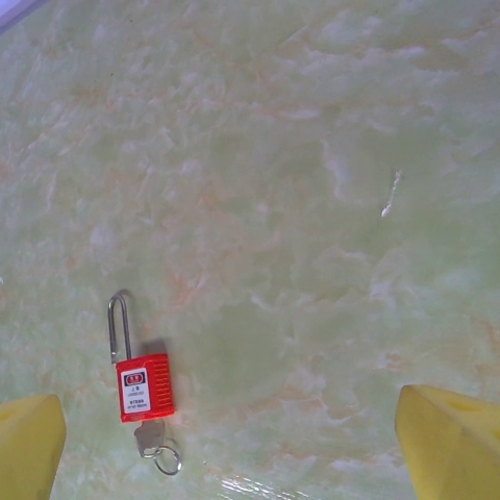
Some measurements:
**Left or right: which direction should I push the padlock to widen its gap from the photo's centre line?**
Left

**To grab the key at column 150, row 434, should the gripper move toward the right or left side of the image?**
Left

